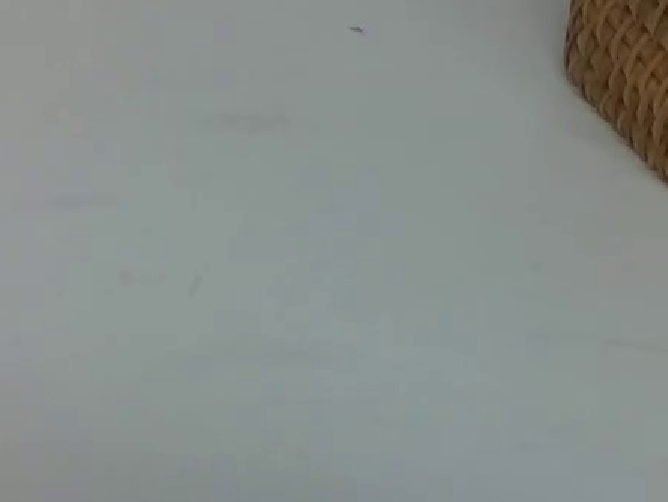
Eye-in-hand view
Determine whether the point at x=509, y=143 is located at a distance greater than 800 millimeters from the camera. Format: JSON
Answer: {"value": false}
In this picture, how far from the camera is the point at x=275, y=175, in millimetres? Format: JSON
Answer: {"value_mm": 325}
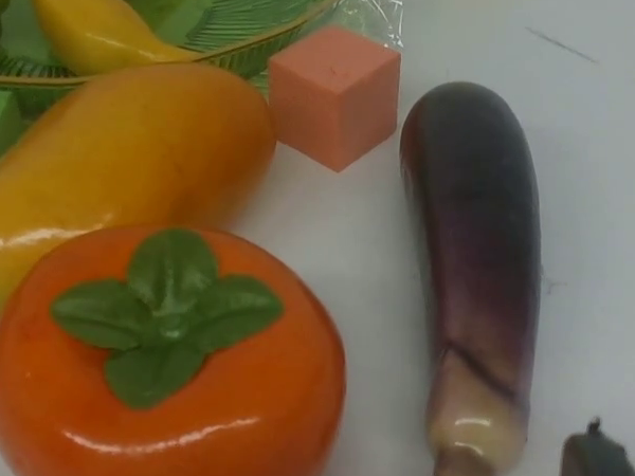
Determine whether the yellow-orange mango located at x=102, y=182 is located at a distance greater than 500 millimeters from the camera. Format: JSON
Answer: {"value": false}
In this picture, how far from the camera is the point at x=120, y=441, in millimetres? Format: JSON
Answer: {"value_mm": 203}
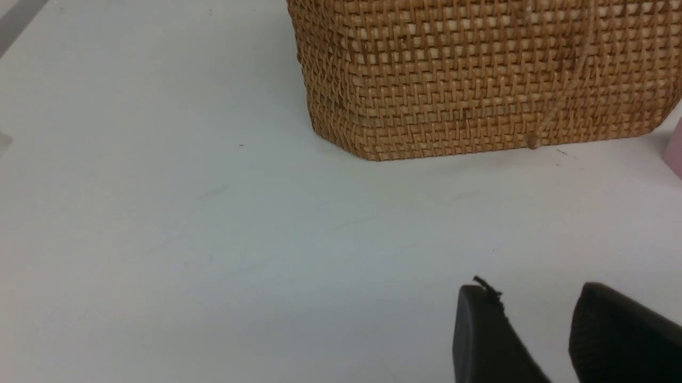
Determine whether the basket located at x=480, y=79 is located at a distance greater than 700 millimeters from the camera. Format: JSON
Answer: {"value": false}
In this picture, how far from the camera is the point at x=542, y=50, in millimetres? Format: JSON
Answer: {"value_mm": 276}
